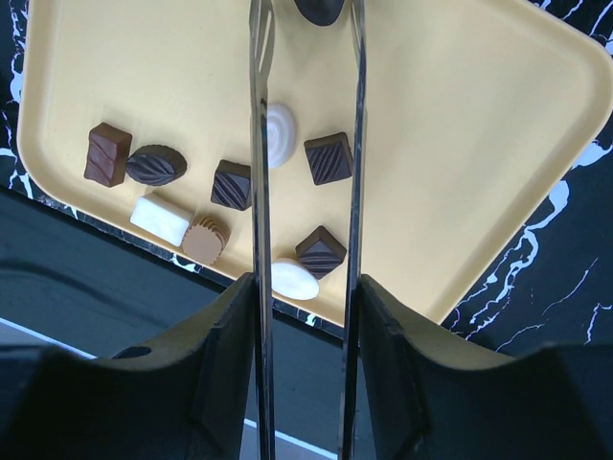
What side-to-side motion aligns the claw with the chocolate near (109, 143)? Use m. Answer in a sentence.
With respect to the gripper tips, the lateral displacement of the chocolate near (109, 143) is 0.120 metres left.
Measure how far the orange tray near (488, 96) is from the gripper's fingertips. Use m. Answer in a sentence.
The separation between the fingertips and the orange tray near (488, 96) measures 0.153 metres.
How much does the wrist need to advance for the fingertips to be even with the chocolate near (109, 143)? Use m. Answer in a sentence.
Only counting the approach direction, the chocolate near (109, 143) is forward of the fingertip plane by 0.108 metres.
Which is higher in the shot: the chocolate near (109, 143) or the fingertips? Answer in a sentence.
In the shot, the chocolate near (109, 143) appears higher than the fingertips.
